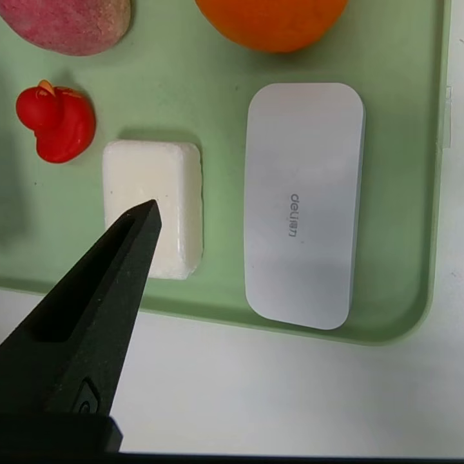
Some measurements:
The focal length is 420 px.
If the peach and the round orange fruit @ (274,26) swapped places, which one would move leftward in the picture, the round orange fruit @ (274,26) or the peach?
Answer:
the round orange fruit
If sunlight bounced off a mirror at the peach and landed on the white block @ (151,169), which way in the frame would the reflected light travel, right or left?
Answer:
right
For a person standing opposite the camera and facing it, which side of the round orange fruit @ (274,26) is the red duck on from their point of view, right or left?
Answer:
right
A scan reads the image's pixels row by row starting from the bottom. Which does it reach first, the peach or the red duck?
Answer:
the red duck
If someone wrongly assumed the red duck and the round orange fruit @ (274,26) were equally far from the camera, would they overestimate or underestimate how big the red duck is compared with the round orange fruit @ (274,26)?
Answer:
underestimate
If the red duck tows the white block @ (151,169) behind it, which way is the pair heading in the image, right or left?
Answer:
left
